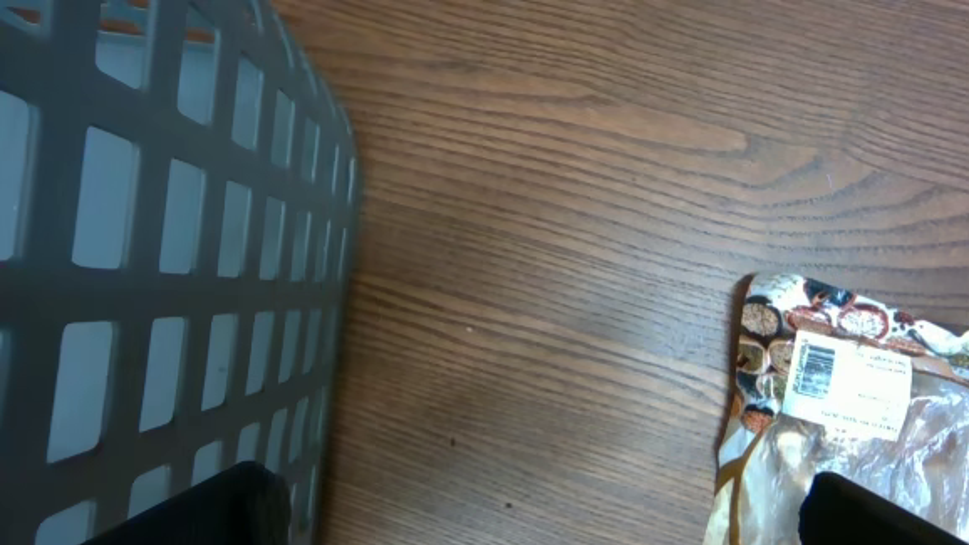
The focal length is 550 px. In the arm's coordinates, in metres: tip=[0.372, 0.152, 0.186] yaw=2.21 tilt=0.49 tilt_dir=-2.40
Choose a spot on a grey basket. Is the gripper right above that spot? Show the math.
Grey basket: pixel (151, 168)
Spot straight below the gripper: (555, 377)
Offset right in the image ≈ -0.087 m
Offset up in the image ≈ 0.064 m
Image right, in the arm's axes = (cos(yaw), sin(yaw)) = (cos(2.21), sin(2.21)) = (-0.597, 0.803)
Image up, in the arm's axes = (-sin(yaw), cos(yaw)) = (-0.803, -0.597)
Move = offset right × image right + offset up × image up = -0.087 × (-0.597, 0.803) + 0.064 × (-0.803, -0.597) = (0.001, -0.108) m
Target = tip + move = (0.372, 0.152) + (0.001, -0.108) = (0.373, 0.044) m
Length of the move = √(0.001² + (-0.108)²) = 0.108 m
Lined up (within 0.02 m)? 0.108 ≥ 0.02, so no
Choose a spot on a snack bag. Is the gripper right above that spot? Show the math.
Snack bag: pixel (914, 408)
Spot straight below the gripper: (555, 377)
Offset right in the image ≈ 0.161 m
Offset up in the image ≈ -0.006 m
Image right, in the arm's axes = (cos(yaw), sin(yaw)) = (cos(2.21), sin(2.21)) = (-0.597, 0.803)
Image up, in the arm's axes = (-sin(yaw), cos(yaw)) = (-0.803, -0.597)
Move = offset right × image right + offset up × image up = 0.161 × (-0.597, 0.803) + (-0.006) × (-0.803, -0.597) = (-0.091, 0.133) m
Target = tip + move = (0.372, 0.152) + (-0.091, 0.133) = (0.281, 0.285) m
Length of the move = √((-0.091)² + 0.133²) = 0.161 m
Lined up (within 0.02 m)? 0.161 ≥ 0.02, so no
